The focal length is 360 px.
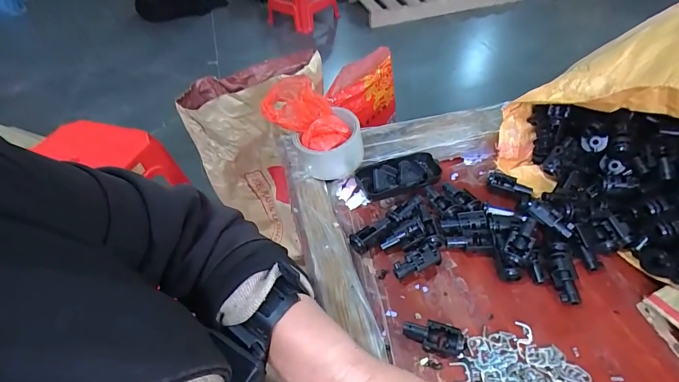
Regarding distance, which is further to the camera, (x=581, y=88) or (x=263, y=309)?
(x=581, y=88)

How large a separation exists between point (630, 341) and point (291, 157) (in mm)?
426

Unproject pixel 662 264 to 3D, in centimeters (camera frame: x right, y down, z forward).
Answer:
(32.8, 7.4, 36.4)

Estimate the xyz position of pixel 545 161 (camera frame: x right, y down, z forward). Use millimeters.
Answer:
(275, -39, 479)

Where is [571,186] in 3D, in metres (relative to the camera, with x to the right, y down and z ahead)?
(0.289, -0.006, 0.447)

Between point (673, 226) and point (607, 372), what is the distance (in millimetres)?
158

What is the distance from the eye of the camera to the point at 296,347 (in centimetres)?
24.1

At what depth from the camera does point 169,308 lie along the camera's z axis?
7.91 inches

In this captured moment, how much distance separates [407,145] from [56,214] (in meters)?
0.394

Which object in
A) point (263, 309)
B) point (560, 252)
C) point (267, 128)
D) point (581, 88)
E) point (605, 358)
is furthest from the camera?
point (267, 128)

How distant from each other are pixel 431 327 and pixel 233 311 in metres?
0.190

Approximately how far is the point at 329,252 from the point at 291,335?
15.3 cm

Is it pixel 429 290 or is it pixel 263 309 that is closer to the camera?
pixel 263 309

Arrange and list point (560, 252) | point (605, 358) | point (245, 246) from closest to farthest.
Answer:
1. point (245, 246)
2. point (605, 358)
3. point (560, 252)

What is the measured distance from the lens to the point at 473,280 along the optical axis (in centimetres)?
39.2

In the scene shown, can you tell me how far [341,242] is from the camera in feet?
1.328

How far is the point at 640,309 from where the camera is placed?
1.198ft

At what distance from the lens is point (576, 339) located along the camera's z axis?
345 millimetres

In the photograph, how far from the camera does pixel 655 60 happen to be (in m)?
0.402

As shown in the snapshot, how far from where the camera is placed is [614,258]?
40.5cm

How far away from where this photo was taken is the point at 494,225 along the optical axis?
1.360 feet

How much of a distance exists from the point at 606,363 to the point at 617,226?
157 millimetres

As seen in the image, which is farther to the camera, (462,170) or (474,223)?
(462,170)
